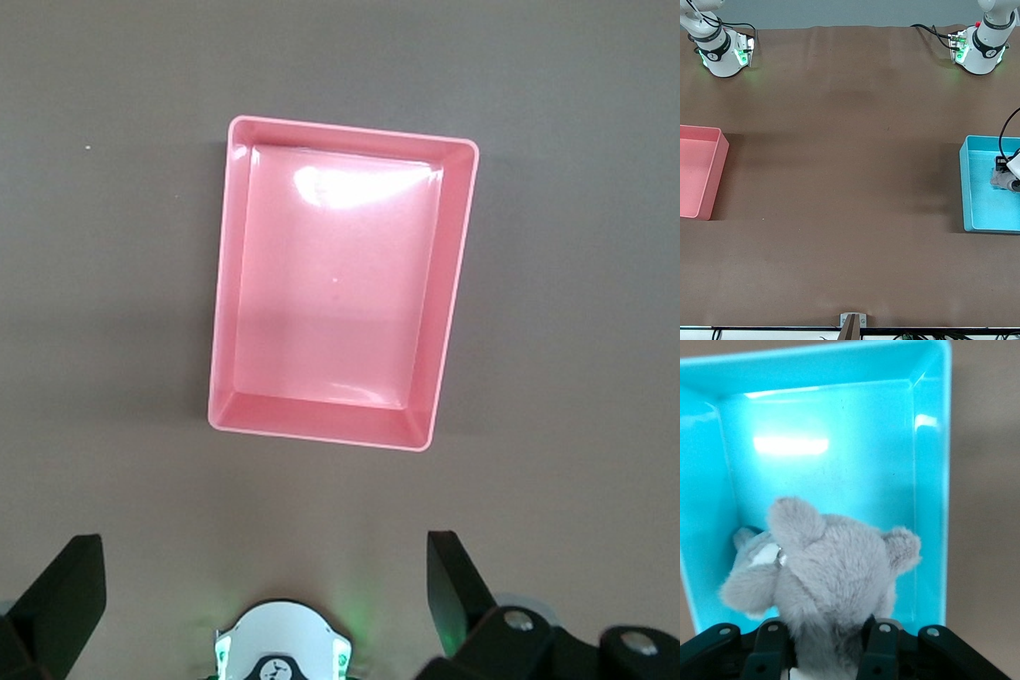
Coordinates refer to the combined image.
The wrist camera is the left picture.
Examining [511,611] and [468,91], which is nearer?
[511,611]

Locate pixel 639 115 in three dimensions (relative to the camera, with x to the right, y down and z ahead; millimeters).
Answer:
(328, -247, 621)

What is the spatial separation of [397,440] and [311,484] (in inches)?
6.25

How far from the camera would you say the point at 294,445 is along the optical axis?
2.274 ft

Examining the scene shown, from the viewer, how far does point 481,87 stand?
0.609 m

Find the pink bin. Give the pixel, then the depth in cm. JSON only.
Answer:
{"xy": [335, 420], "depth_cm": 63.8}

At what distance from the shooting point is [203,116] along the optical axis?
60.4cm

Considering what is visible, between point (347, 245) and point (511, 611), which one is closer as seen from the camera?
point (511, 611)

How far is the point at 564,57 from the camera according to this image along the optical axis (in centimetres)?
60.5

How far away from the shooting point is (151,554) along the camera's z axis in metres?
0.722

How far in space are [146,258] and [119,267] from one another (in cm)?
3.5

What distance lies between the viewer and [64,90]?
59.2 centimetres

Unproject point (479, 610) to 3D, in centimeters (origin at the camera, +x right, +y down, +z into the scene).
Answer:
(2.9, 5.7, 11.6)

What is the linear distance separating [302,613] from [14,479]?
424 mm

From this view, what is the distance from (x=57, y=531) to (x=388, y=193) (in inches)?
24.25

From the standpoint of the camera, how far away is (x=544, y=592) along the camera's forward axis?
29.60 inches

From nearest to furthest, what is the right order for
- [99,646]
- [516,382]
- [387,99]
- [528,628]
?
[528,628], [387,99], [516,382], [99,646]

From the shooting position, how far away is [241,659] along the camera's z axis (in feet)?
2.240
